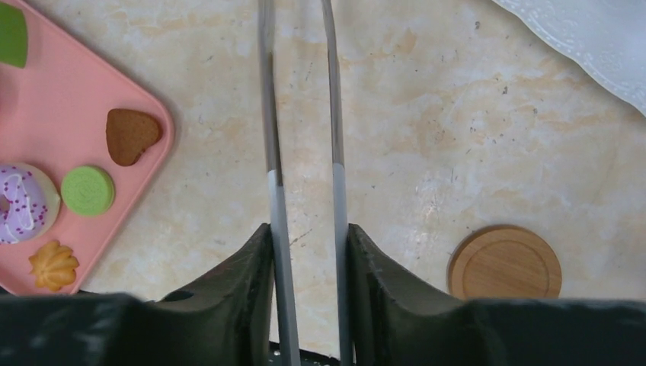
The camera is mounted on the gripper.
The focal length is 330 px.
Should the operator aim the camera further left or right to frame the purple donut in the middle?
a) right
b) left
b
If we keep only the pixel columns to the right of the heart cookie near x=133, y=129's center, is the purple donut's center kept?
a) yes
b) no
b
If the robot was trying to centre the heart cookie, did its aim overshoot to the left?
a) no
b) yes
a
